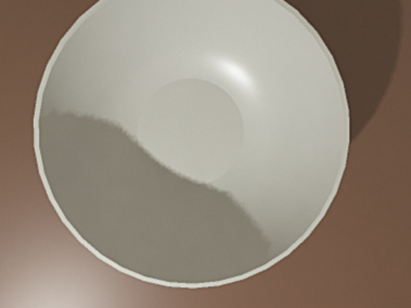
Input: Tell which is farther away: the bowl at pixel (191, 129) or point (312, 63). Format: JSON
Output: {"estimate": "bowl at pixel (191, 129)"}
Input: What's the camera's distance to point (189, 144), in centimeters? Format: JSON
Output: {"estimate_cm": 32.3}
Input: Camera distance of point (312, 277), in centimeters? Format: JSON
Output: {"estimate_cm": 34.6}
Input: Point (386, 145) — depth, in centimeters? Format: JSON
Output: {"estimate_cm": 33.2}
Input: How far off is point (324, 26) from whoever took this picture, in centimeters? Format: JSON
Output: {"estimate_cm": 31.8}
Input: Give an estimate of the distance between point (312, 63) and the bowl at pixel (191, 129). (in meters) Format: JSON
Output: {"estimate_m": 0.097}
